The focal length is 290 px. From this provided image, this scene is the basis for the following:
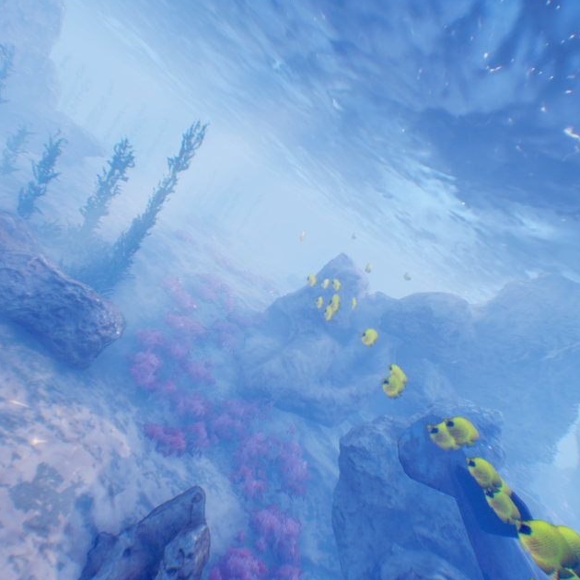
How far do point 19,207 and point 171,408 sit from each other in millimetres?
10631

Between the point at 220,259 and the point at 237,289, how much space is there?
5094mm

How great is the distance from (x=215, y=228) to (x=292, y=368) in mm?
28608

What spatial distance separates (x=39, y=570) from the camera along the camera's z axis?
460 centimetres

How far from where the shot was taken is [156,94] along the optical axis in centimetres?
6319

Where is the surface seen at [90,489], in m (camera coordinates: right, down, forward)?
(-4.34, 4.34, 6.39)

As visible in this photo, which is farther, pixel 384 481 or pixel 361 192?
pixel 361 192

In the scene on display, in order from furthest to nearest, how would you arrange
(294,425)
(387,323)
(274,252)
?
1. (274,252)
2. (387,323)
3. (294,425)

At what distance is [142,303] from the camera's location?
15473 mm

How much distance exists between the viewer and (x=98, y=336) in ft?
30.8

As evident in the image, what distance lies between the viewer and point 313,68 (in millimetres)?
13549

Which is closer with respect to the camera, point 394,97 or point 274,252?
point 394,97

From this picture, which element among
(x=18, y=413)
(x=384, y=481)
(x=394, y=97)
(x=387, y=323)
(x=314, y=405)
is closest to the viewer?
(x=18, y=413)

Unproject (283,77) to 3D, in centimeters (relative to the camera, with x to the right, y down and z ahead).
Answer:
(-39, -1185, 1642)

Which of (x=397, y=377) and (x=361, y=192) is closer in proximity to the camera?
(x=397, y=377)

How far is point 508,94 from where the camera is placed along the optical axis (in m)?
8.25

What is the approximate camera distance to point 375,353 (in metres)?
16.7

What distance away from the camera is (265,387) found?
47.1 ft

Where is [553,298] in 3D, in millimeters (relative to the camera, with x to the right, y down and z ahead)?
(14002, 469, 15745)

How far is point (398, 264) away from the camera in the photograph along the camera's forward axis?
56.6m

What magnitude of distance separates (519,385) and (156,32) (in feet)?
119

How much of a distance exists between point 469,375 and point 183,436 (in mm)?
14960

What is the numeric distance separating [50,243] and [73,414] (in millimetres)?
9343
